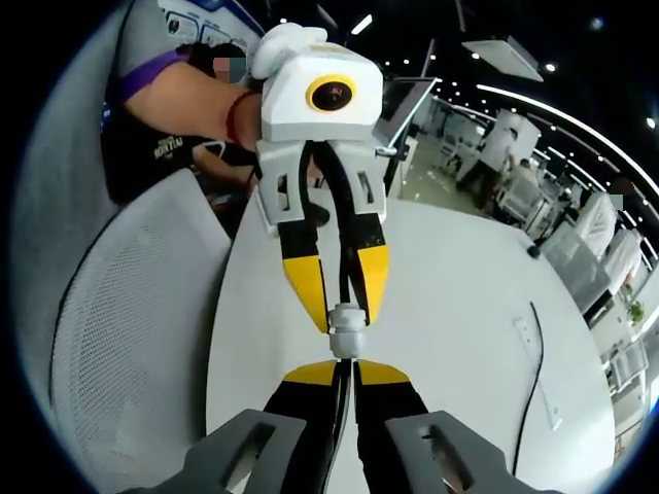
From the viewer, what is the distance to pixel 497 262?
20.41 inches

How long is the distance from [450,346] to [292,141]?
0.35 metres

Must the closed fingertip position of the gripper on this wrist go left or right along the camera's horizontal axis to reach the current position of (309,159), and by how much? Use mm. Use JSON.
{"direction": "left", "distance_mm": 26}

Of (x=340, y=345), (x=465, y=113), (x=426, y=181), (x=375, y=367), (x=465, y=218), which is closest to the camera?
(x=375, y=367)

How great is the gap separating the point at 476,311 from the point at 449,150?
476.3 cm

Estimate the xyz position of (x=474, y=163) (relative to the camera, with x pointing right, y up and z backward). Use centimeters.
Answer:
(232.1, 159.1, -297.6)

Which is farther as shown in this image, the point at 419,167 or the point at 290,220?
the point at 419,167

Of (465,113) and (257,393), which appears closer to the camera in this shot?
(257,393)

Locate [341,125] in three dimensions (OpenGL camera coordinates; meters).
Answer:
(0.002, 0.085, -0.123)

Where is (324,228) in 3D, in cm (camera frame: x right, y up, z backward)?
(-2.9, 5.6, -45.5)

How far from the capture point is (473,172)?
298.8 centimetres

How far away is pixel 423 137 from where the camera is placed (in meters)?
4.60

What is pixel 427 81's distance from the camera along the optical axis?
391 mm

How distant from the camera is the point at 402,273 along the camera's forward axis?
403mm

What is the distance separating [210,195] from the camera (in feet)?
2.47

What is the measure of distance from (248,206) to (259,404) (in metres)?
0.41

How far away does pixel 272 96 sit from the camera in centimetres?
9.6

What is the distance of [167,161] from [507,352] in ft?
3.71

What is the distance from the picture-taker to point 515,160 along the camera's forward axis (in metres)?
2.32

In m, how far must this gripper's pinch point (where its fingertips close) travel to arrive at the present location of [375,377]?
0.04

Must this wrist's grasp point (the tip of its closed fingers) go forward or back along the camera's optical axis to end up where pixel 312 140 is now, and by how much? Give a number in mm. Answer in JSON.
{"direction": "forward", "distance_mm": 20}

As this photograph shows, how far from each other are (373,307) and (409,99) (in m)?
0.59

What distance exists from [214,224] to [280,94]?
300 millimetres

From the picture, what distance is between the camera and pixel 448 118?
405.7cm

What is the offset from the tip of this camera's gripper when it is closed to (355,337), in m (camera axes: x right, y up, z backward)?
(0.006, 0.017, 0.010)

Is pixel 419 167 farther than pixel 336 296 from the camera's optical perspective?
Yes

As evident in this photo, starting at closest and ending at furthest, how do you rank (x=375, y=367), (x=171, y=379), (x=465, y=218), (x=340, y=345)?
(x=375, y=367), (x=340, y=345), (x=171, y=379), (x=465, y=218)
